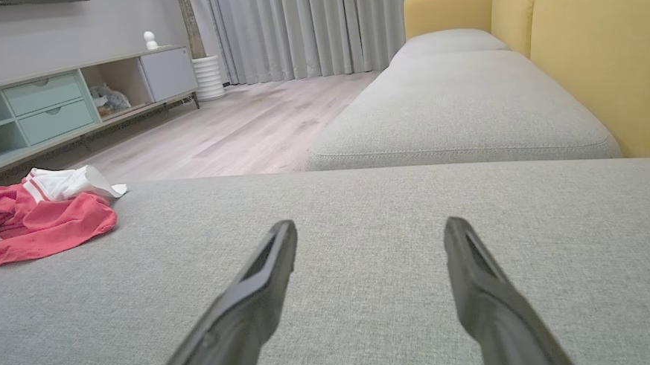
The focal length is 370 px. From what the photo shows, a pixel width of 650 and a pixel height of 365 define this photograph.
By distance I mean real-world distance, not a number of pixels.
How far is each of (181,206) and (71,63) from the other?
270.6 cm

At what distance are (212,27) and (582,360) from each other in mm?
4360

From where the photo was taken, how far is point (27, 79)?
6.408 ft

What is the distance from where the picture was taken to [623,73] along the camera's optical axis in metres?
0.614

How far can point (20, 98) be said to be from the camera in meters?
1.952

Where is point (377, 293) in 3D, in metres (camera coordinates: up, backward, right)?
(-0.076, -0.244, 0.035)

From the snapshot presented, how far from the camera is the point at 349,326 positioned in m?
0.224

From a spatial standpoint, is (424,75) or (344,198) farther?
(424,75)

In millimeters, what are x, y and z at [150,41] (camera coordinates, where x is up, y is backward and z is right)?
(1075, -2987, -1319)

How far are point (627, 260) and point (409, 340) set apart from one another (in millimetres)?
165

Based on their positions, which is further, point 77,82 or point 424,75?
point 77,82

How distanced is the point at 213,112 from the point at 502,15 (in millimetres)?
2107

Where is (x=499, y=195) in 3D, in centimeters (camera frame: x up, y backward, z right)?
(-1.3, -33.5, 16.7)

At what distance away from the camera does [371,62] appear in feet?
12.041

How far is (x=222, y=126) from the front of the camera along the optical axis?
248.7 cm

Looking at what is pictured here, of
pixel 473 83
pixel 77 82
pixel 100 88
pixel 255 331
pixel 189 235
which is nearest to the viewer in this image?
pixel 255 331

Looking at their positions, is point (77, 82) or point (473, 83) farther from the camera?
point (77, 82)

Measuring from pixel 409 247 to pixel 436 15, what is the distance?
2.744 m

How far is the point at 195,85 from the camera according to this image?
3117mm

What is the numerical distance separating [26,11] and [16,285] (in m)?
2.691

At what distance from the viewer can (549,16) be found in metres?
1.143

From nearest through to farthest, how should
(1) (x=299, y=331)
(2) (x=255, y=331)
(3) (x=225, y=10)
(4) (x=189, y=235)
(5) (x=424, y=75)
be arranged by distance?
(2) (x=255, y=331)
(1) (x=299, y=331)
(4) (x=189, y=235)
(5) (x=424, y=75)
(3) (x=225, y=10)

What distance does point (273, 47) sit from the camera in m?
3.897
